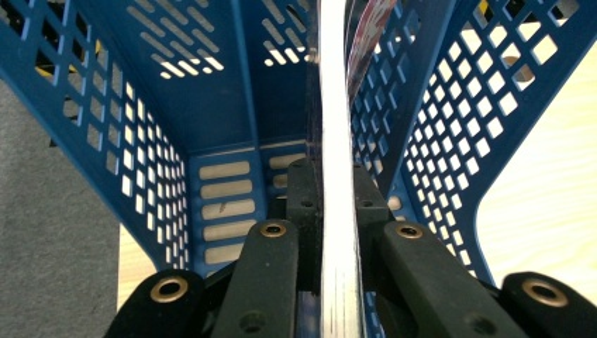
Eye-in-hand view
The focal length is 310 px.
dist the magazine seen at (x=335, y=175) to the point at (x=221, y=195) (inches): 11.3
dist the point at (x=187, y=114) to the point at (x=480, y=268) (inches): 11.4
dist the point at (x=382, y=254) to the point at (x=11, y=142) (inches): 55.0
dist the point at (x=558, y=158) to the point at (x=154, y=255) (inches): 18.7
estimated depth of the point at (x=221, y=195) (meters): 0.346
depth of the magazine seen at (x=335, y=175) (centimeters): 7.8
